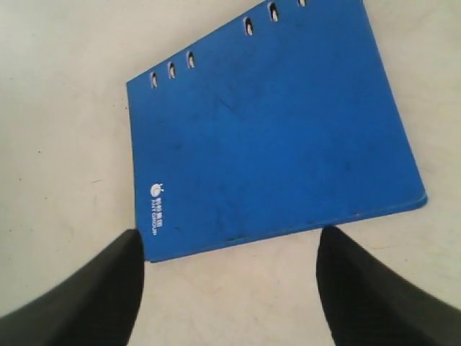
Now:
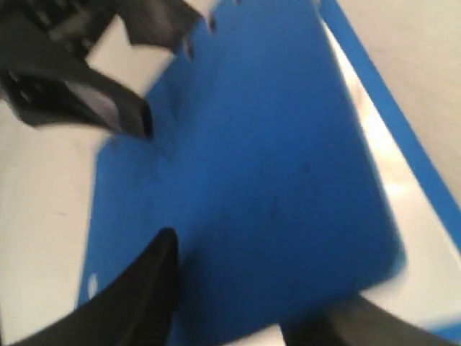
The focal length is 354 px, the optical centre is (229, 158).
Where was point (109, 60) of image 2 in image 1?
[76, 136]
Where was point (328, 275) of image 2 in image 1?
on the gripper
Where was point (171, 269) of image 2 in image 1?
on the gripper
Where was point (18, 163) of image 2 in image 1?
out of view
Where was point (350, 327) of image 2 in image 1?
on the gripper
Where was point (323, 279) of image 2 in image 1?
on the gripper
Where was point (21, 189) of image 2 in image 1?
out of view
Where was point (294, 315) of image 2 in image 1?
on the gripper
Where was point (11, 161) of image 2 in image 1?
out of view
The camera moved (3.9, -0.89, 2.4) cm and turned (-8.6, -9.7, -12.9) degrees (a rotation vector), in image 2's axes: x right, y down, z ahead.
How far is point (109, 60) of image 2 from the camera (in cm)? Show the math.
Match in image 1: (76, 136)
Lens distortion: small
Without the rotation = (76, 136) rotated by (8.6, 9.7, 12.9) degrees = (154, 58)
Shift in x = 154 - 109 = 45 px
Pixels from centre = 154 - 229 = -75 px
Depth = (focal length · move right - pixels from centre · move ahead) / shift = (354 · 3.9 - (-75) · 2.4) / 45 = (1380.6 - (-180)) / 45 = 1560.6 / 45 = 34.7 cm
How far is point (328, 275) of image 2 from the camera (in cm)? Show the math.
Match in image 1: it moves with the camera, so can't triangulate
Depth ≈ 7.1 cm
